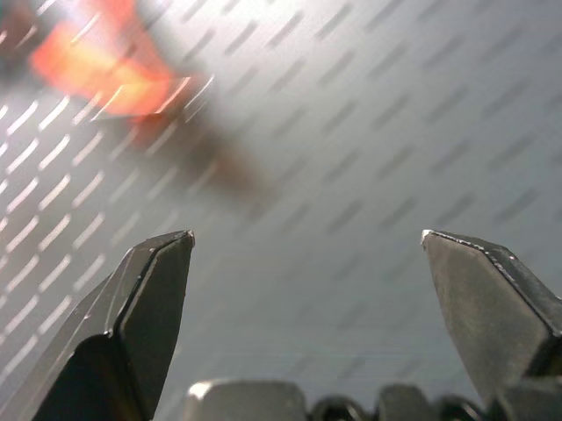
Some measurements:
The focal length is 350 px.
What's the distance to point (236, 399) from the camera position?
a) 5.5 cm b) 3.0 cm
a
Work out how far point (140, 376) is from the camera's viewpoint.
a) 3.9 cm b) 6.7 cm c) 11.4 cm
b
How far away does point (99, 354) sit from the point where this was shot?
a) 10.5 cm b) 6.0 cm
b
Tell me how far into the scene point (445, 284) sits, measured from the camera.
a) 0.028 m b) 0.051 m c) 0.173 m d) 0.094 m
d
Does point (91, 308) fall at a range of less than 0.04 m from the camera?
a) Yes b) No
b
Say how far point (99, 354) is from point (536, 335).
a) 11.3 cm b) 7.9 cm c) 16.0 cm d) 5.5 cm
b
